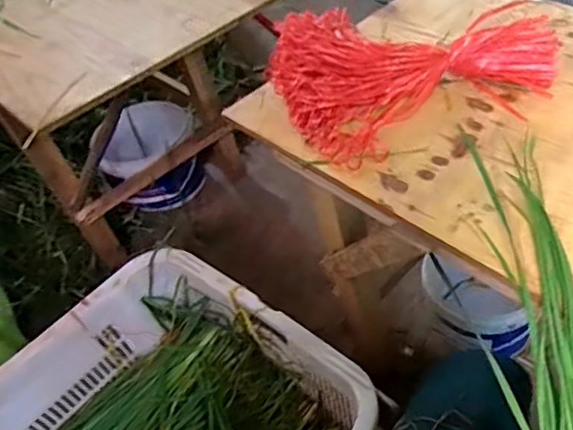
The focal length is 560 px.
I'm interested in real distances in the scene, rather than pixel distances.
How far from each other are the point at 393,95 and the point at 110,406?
64.2 centimetres

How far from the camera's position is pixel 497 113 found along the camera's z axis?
0.63 m

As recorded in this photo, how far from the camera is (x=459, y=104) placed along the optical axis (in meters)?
0.65

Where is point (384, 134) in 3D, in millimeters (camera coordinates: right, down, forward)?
(115, -93, 636)

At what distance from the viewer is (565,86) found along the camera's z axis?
635 millimetres

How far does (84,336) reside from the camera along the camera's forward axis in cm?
91.1

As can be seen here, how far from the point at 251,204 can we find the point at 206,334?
73.4cm

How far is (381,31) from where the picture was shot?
0.80m

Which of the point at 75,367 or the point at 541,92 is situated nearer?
the point at 541,92

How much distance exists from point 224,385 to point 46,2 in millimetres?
745

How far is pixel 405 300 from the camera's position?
1185 mm

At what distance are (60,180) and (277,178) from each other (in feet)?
1.82

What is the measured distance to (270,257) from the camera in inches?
53.46

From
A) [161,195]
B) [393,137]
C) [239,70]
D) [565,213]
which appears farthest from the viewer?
[239,70]

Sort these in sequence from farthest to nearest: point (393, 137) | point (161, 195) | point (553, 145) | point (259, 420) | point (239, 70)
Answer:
point (239, 70), point (161, 195), point (259, 420), point (393, 137), point (553, 145)

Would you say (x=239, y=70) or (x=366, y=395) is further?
(x=239, y=70)

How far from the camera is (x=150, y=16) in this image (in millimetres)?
993

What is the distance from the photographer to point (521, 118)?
2.009ft

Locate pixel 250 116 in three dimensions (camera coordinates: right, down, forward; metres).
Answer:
(-0.040, -0.120, 0.707)

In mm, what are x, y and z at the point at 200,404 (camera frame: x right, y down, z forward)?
(-126, 291, 894)

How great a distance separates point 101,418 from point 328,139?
58.0cm

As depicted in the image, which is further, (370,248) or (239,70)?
(239,70)

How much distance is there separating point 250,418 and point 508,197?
553mm
